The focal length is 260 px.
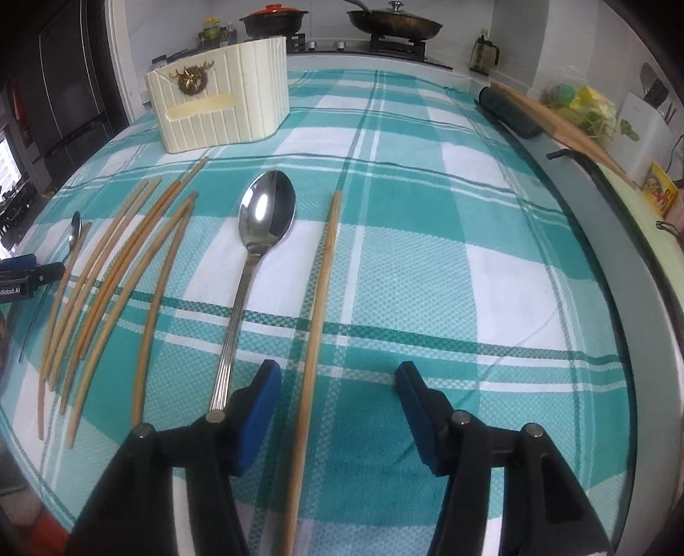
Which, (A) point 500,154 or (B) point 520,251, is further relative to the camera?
(A) point 500,154

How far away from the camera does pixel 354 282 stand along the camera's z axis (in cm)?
14.9

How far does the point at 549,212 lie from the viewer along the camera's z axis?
20.4 cm

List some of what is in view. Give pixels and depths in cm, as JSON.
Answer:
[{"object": "large spoon", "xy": [252, 256], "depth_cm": 15.7}, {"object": "checked tablecloth", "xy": [428, 256], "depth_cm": 16.1}, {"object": "single chopstick", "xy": [319, 300], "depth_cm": 14.0}, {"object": "cream holder", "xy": [222, 107], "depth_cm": 20.9}]

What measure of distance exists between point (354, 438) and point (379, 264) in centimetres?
9.8

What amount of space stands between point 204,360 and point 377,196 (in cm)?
16.6

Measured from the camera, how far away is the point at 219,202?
0.624 ft

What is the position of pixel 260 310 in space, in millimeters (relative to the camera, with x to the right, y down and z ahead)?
(-42, 8, 139)

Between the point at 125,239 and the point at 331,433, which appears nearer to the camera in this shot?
the point at 331,433

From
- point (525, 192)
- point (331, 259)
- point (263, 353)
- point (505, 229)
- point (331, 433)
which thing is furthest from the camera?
point (525, 192)

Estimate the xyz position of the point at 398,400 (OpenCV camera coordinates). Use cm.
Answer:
(2.8, 4.9, 11.4)

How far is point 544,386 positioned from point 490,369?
4.2cm

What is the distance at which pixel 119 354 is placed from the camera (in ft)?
0.387

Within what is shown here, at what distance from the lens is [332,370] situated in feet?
0.400

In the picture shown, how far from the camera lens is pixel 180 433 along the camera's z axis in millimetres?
66

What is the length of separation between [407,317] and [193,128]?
0.305 m

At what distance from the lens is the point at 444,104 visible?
37.4 cm

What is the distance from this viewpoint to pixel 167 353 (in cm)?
12.2
